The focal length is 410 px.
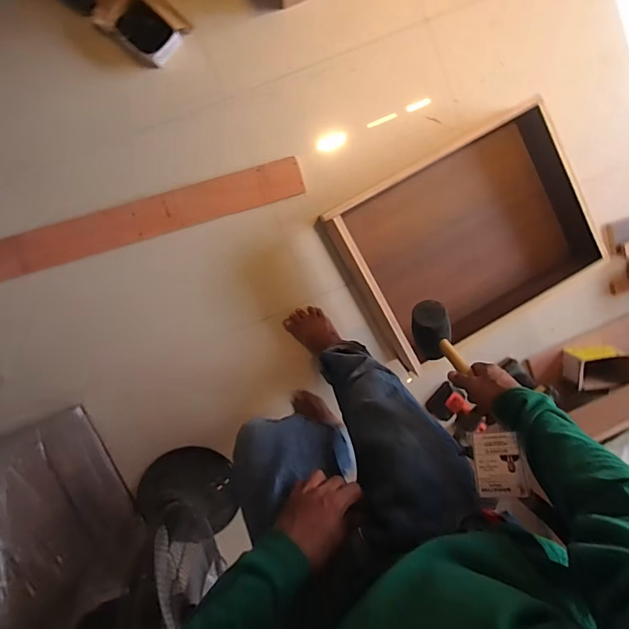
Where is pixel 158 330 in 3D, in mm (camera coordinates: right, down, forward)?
(-454, 38, 1265)

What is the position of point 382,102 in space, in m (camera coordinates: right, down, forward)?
(0.193, -0.605, 1.105)

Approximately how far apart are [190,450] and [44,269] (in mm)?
647

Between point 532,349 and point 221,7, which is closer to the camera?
point 221,7

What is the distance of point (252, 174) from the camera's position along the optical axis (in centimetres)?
109.4

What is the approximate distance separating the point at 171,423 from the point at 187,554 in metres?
0.341

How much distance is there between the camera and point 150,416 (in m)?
1.302

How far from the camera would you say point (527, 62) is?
1.065 meters

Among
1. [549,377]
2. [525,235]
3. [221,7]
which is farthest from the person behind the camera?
[549,377]

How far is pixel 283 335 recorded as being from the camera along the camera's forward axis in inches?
50.24

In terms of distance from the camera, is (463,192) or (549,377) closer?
(463,192)

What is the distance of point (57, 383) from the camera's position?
4.101 feet

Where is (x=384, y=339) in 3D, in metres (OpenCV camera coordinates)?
(0.206, 0.063, 1.204)

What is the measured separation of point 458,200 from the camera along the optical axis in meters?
1.135

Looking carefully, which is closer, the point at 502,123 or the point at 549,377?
the point at 502,123

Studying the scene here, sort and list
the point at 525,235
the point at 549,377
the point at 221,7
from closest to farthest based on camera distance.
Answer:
1. the point at 221,7
2. the point at 525,235
3. the point at 549,377

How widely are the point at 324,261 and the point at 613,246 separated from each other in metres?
0.872

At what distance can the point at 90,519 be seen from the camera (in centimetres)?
111.9

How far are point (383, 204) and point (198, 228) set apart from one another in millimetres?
525

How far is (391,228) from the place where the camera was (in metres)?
1.176

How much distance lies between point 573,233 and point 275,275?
84.2 cm

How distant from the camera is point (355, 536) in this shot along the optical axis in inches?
21.00

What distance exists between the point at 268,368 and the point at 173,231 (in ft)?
1.596
